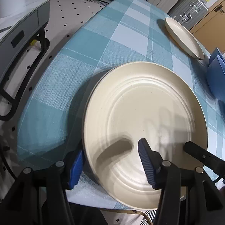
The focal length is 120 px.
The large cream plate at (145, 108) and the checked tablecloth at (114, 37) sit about 0.145 m from each other.
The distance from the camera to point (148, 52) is 0.208 m.
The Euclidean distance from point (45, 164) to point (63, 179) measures 0.059 m.
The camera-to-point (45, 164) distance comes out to 0.105 m.
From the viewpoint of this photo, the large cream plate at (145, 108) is 0.156 m away.
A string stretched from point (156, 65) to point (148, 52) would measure 0.074 m.
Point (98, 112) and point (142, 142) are 0.055 m apart.
